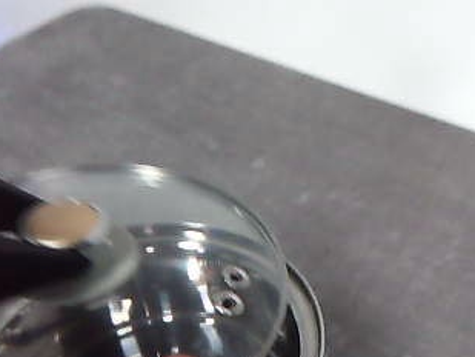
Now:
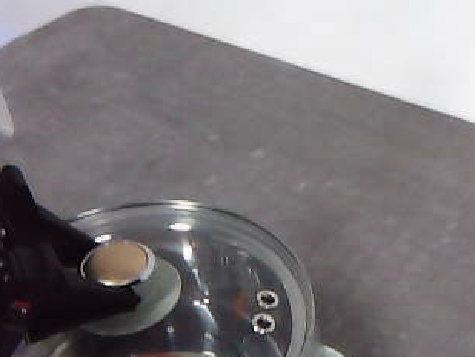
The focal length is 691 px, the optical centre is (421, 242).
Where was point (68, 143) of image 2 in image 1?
[64, 152]
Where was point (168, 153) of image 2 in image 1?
[166, 162]
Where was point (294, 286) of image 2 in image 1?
[298, 315]
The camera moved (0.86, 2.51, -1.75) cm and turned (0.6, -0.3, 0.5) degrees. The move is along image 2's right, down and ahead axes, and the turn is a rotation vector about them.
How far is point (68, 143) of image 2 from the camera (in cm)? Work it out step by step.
In image 1: (64, 152)
Lens distortion: small
With the camera's turn undone = (64, 152) rotated by (-0.6, 0.3, -0.5) degrees = (68, 163)
Shift in y = 163 - 143 = 20 px
Pixels from centre = 163 - 242 = -79 px
Depth = (focal length * move down - pixels from centre * move ahead) / shift = (691 * 2.51 - (-79) * (-1.75)) / 20 = (1734.41 - 138.25) / 20 = 1596.16 / 20 = 79.8 cm
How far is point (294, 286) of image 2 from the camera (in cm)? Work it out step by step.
In image 1: (298, 315)
Lens distortion: small
With the camera's turn undone = (298, 315) rotated by (-0.6, 0.3, -0.5) degrees = (302, 323)
Shift in y = 323 - 286 = 37 px
Pixels from centre = 323 - 242 = 81 px
Depth = (focal length * move down - pixels from centre * move ahead) / shift = (691 * 2.51 - 81 * (-1.75)) / 37 = (1734.41 - (-141.75)) / 37 = 1876.16 / 37 = 50.7 cm
